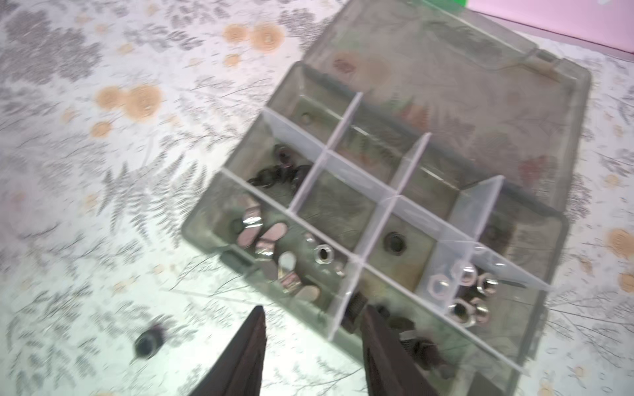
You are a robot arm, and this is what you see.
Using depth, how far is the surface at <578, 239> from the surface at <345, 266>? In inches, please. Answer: 10.3 inches
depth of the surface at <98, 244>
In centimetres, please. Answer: 24.0 centimetres
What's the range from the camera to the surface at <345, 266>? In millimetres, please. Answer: 226 millimetres
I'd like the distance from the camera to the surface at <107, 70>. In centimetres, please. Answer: 28.1 centimetres
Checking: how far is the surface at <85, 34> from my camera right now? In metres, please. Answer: 0.291 metres
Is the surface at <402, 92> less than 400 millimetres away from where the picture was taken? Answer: yep
